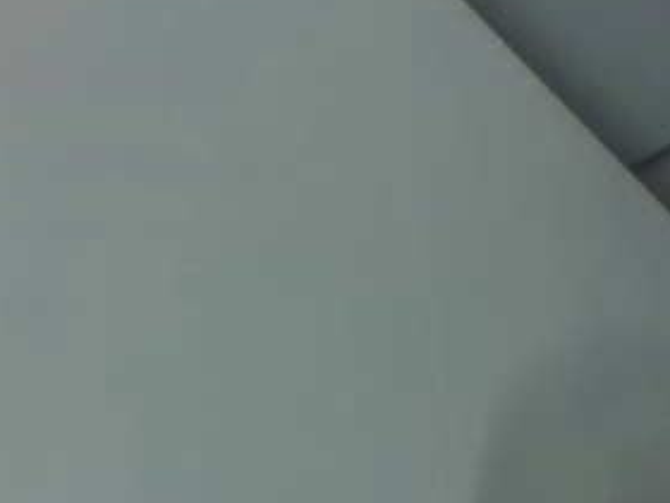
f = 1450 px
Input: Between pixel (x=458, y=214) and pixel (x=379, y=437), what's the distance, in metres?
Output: From pixel (x=458, y=214) to pixel (x=379, y=437) it is 0.074 m.
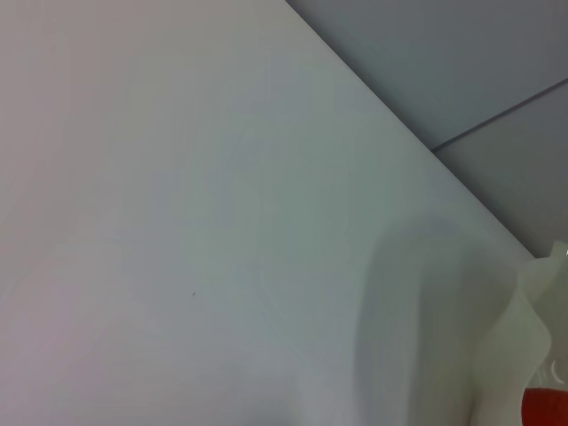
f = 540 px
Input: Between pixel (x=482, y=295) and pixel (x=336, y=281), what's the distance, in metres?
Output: From pixel (x=482, y=295) to pixel (x=336, y=281) it is 0.138 m.
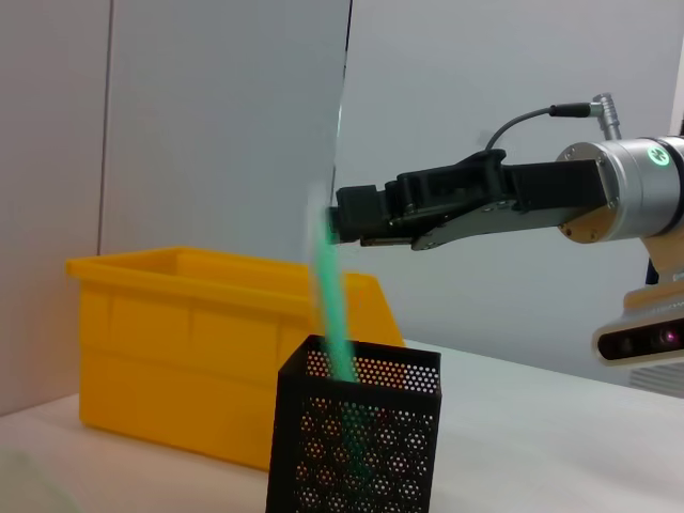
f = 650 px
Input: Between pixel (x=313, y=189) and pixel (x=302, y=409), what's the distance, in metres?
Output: From pixel (x=313, y=189) to pixel (x=302, y=409) it is 0.587 m.
